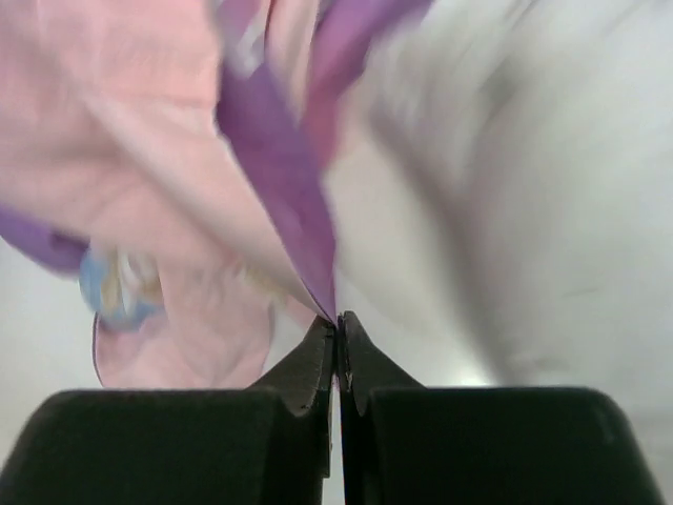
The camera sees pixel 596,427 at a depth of 33 mm.
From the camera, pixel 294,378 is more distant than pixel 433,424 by 54 mm.
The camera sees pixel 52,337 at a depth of 339 mm.
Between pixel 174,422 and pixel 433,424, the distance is 21 mm.
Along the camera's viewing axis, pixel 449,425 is 33 mm out.
